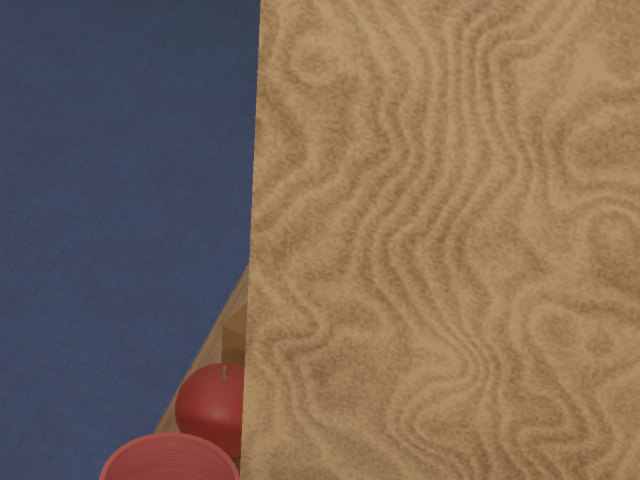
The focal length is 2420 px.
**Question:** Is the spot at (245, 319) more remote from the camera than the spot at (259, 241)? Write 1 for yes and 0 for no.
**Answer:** 1

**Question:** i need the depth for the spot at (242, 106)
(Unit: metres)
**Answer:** 3.03 m

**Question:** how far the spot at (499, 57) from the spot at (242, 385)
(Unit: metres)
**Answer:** 0.44 m

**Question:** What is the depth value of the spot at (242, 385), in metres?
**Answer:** 1.49 m

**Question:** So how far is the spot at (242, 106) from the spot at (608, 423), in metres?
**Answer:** 1.83 m

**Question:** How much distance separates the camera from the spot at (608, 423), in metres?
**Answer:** 1.23 m

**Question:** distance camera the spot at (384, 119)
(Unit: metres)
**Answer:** 1.15 m

